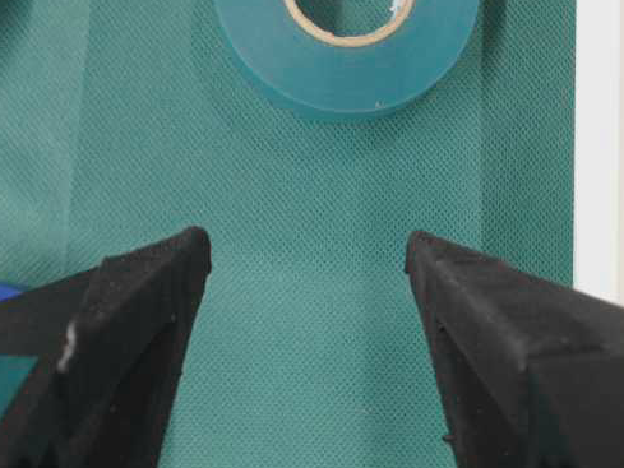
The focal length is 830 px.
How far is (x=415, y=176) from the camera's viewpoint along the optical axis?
9.33 inches

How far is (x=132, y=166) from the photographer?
0.755 feet

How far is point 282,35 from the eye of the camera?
218 mm

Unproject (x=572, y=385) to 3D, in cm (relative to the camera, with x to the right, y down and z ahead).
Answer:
(2.6, 1.5, 8.3)

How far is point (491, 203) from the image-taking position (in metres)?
0.238

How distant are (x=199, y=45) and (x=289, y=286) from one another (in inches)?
2.85

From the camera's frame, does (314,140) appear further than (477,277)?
Yes

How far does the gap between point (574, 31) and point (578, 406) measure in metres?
0.186

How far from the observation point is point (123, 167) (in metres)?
0.230

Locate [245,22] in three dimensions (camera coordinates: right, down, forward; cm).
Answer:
(-1.7, -5.6, 21.7)

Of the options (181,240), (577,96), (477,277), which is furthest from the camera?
(577,96)

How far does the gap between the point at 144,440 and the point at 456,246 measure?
0.193ft

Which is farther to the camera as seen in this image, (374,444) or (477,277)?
(374,444)

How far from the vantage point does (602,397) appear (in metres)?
0.081

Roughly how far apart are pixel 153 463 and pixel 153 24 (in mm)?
144

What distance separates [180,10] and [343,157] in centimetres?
6.2

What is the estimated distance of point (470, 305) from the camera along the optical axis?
115 millimetres

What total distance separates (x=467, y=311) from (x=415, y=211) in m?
0.122

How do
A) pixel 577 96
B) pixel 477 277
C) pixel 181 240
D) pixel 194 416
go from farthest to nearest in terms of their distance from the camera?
1. pixel 194 416
2. pixel 577 96
3. pixel 181 240
4. pixel 477 277

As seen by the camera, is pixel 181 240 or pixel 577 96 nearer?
pixel 181 240

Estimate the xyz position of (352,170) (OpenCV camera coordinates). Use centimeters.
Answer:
(1.2, -1.8, 23.5)

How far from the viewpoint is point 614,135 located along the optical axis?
0.199 m

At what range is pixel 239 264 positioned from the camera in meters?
0.232
